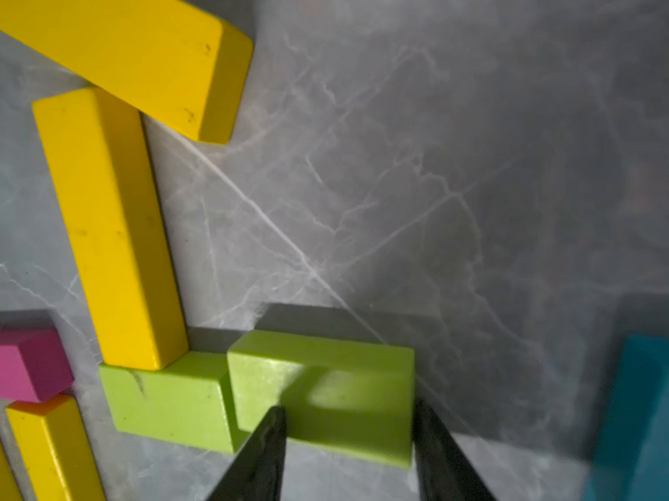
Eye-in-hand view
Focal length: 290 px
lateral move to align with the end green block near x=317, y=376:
0.7 centimeters to the left
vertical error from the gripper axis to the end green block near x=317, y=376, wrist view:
1.9 centimeters up
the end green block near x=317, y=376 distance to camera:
8.7 centimeters
